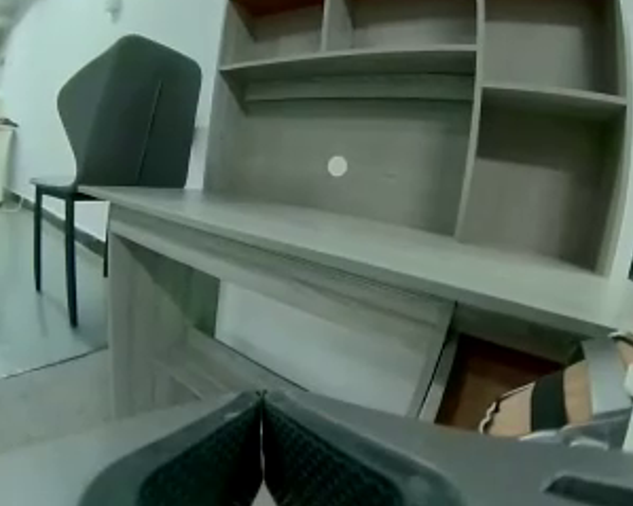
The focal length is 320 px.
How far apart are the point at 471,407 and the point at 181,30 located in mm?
1355

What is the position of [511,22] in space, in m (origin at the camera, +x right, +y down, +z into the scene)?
(0.419, -0.456, 0.533)

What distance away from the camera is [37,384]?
54.4 cm

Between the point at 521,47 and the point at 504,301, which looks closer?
the point at 504,301

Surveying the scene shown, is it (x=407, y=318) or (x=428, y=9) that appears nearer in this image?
(x=407, y=318)

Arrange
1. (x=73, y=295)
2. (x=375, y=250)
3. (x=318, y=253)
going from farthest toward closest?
(x=73, y=295) → (x=375, y=250) → (x=318, y=253)

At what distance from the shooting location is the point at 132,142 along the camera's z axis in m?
0.706

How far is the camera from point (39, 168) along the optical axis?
5.879 feet

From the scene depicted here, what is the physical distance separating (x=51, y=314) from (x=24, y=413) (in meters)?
0.368

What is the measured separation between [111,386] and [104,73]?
0.815 m

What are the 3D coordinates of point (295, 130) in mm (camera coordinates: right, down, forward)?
(-48, -319, 796)

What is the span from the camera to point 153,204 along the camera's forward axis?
446 millimetres

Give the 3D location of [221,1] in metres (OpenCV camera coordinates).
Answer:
(-0.287, -0.851, 0.861)

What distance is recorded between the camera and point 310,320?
821 mm

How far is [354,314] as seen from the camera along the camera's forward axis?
34.4cm

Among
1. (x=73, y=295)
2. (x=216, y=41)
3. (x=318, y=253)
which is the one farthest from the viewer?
(x=216, y=41)

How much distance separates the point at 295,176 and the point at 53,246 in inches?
58.43

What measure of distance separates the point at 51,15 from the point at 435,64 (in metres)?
2.851

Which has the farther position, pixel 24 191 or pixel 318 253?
pixel 24 191

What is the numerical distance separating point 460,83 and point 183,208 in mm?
590

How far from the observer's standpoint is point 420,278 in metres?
0.265

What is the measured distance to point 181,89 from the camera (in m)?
0.777

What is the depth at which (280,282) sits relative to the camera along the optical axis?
0.381 metres
